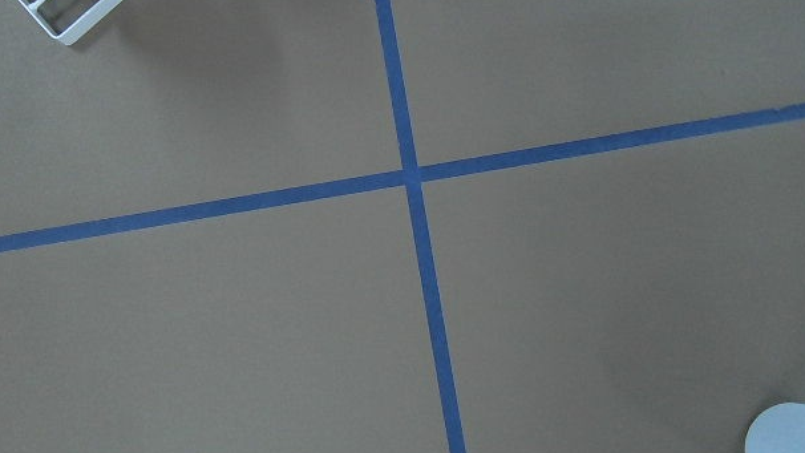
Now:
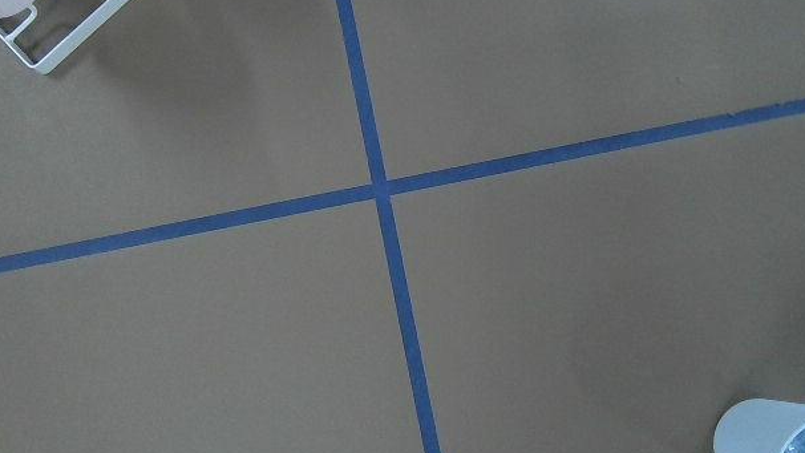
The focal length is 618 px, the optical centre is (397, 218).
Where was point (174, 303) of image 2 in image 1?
[196, 286]
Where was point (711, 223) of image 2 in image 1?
[751, 221]
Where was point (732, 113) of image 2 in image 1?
[778, 108]
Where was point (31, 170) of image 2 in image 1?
[52, 145]
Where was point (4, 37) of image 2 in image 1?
[27, 6]
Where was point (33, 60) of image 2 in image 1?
[57, 31]
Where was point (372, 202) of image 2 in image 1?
[402, 189]
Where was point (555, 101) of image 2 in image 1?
[595, 90]
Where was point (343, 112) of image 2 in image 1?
[375, 94]
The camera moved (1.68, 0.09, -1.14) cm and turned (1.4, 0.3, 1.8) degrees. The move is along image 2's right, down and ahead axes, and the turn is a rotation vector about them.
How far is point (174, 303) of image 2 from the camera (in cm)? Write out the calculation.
In image 1: (196, 286)
Lens distortion: small
With the camera's turn undone = (196, 286) rotated by (-1.4, -0.3, -1.8) degrees = (194, 308)
Disparity in x = 194 - 174 = 20 px
Pixels from centre = 194 - 397 = -203 px
Depth = (focal length * move right - pixels from centre * move ahead) / disparity = (618 * 1.68 - (-203) * (-1.14)) / 20 = (1038.24 - 231.42) / 20 = 806.82 / 20 = 40.3 cm
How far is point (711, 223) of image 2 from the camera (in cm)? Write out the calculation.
In image 1: (751, 221)
Lens distortion: small
With the camera's turn undone = (751, 221) rotated by (-1.4, -0.3, -1.8) degrees = (747, 225)
Disparity in x = 747 - 711 = 36 px
Pixels from centre = 747 - 397 = 350 px
Depth = (focal length * move right - pixels from centre * move ahead) / disparity = (618 * 1.68 - 350 * (-1.14)) / 36 = (1038.24 - (-399)) / 36 = 1437.24 / 36 = 39.9 cm
